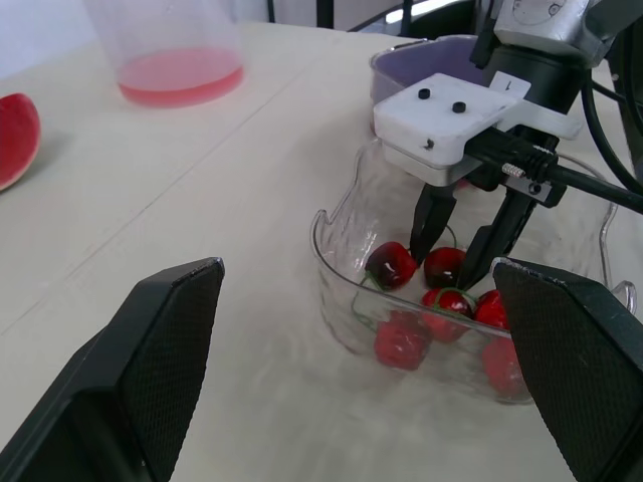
Okay, point (48, 317) versus point (564, 403): which one's closer to the camera? point (564, 403)
depth from camera for point (479, 135)
In centimeters, please. roughly 15.7 cm
Say the depth of point (389, 251). In centimeters, please. roughly 25.6 cm
How far away does point (146, 343) sit from the point where this was shot (centimeters)? roughly 6.1 cm
